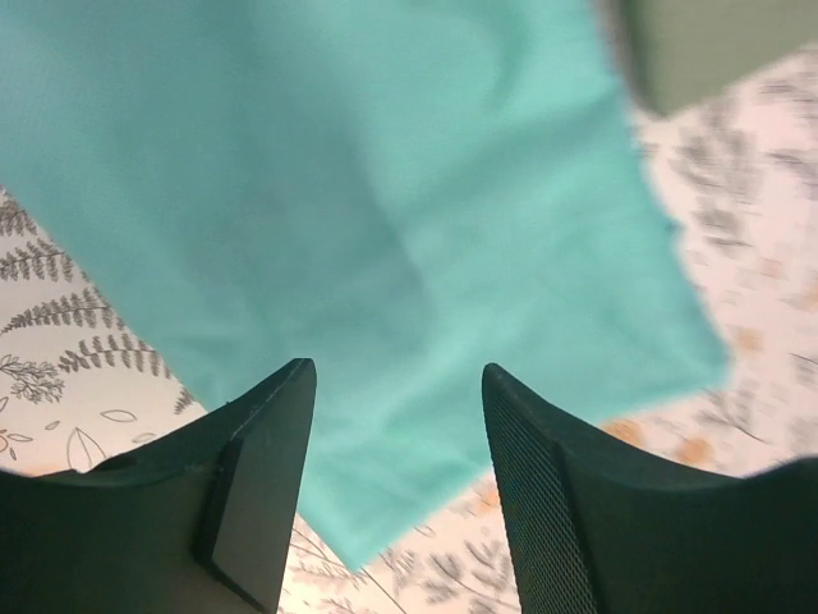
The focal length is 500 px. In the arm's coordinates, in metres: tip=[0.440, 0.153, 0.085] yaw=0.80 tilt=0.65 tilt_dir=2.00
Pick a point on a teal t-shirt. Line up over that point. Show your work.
Teal t-shirt: pixel (358, 192)
Spot straight below the gripper: (362, 322)
Gap right in the picture: about 0.000 m
Gap up in the picture: about 0.049 m
Picture right, in the arm's axes = (cos(yaw), sin(yaw)) = (cos(0.80), sin(0.80)) = (0.697, 0.717)
Picture up, in the arm's axes = (-sin(yaw), cos(yaw)) = (-0.717, 0.697)
Move = gap right * picture right + gap up * picture up = 0.000 * (0.697, 0.717) + 0.049 * (-0.717, 0.697) = (-0.035, 0.034) m
Goal = tip + move = (0.440, 0.153) + (-0.035, 0.034) = (0.405, 0.187) m
Length of the move = sqrt((-0.035)^2 + 0.034^2) = 0.049 m
Lined up before moving (within 0.02 m)? 0.049 >= 0.02, so no
